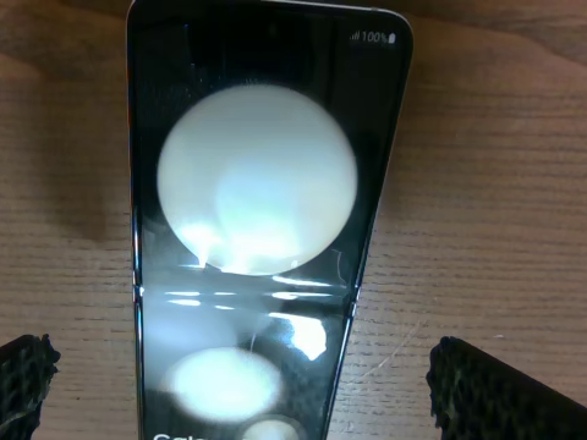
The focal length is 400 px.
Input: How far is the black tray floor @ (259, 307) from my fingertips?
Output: I can't tell, because I don't see any black tray floor.
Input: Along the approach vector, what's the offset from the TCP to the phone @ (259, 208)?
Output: Still 32 millimeters.
